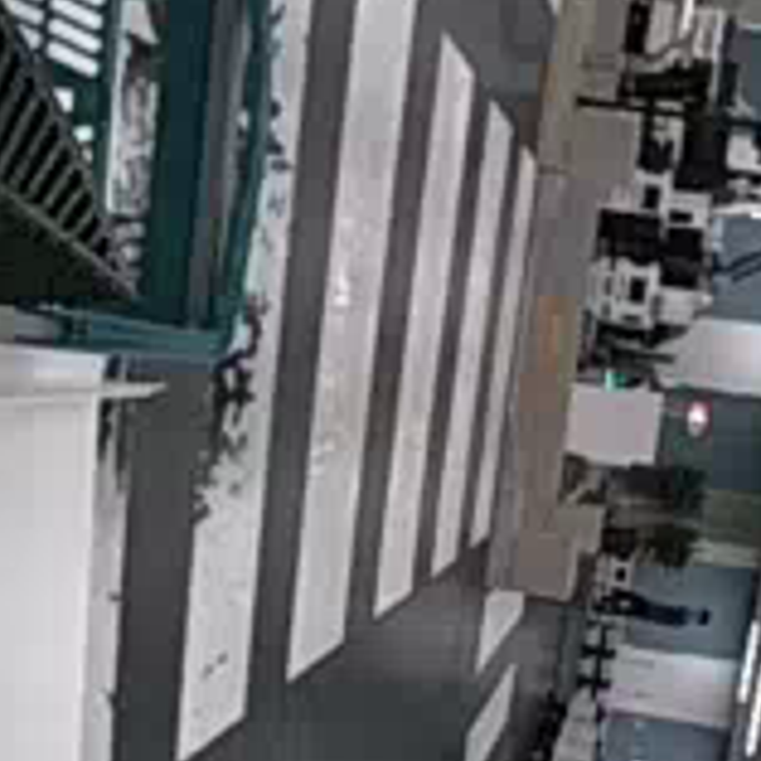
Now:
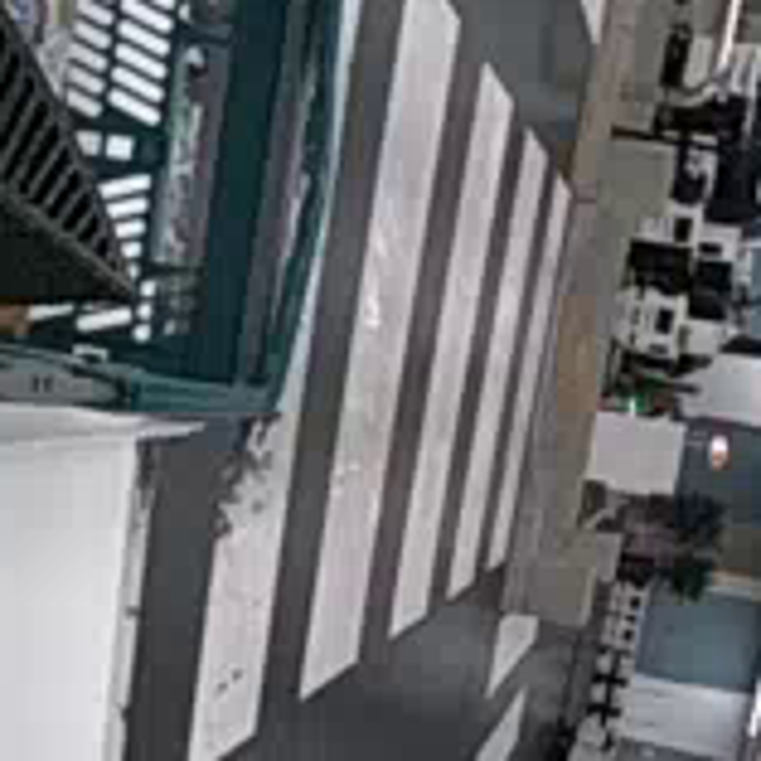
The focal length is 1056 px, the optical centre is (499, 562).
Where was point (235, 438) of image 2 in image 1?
[210, 420]
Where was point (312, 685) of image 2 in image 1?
[300, 666]
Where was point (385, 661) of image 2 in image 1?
[371, 641]
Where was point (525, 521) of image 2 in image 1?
[507, 496]
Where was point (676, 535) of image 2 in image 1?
[658, 505]
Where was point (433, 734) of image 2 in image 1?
[424, 712]
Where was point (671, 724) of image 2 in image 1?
[661, 694]
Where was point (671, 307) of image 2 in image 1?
[643, 277]
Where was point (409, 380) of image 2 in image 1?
[382, 358]
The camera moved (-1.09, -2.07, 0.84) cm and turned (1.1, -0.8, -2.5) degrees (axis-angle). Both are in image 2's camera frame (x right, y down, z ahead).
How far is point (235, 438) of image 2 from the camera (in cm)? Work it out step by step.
In image 1: (210, 420)
Lens distortion: small
Corrected for the turn = (210, 420) rotated by (-1.1, 0.8, 2.5) degrees = (232, 429)
Parallax in y = 429 - 438 = -9 px, too small to triangulate
Depth by eye ≈ 249.9 cm
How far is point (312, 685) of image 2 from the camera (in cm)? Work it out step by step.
In image 1: (300, 666)
Lens distortion: small
Corrected for the turn = (300, 666) rotated by (-1.1, 0.8, 2.5) degrees = (310, 678)
Parallax in y = 678 - 685 = -7 px, too small to triangulate
Depth by eye ≈ 343.1 cm
